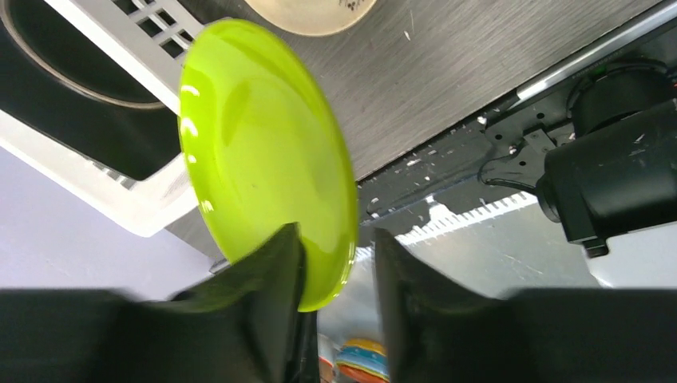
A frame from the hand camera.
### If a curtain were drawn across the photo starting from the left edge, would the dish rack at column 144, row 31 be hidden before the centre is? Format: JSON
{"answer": "yes"}

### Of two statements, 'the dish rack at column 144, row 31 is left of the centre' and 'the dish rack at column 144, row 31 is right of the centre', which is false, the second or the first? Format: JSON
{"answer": "the second"}

